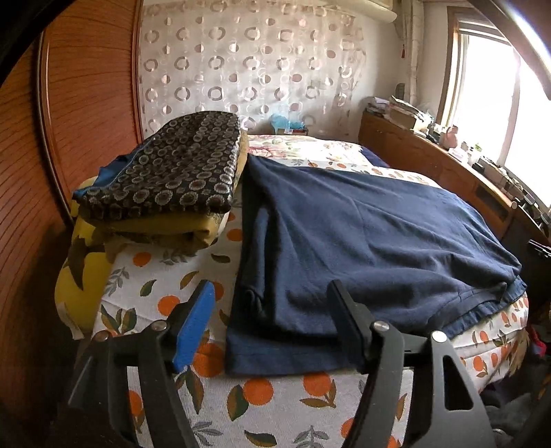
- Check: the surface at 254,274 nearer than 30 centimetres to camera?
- yes
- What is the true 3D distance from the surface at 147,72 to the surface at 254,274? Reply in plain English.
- Straight line: 214.9 centimetres.
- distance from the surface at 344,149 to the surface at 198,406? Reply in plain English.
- They're about 147.0 centimetres apart.
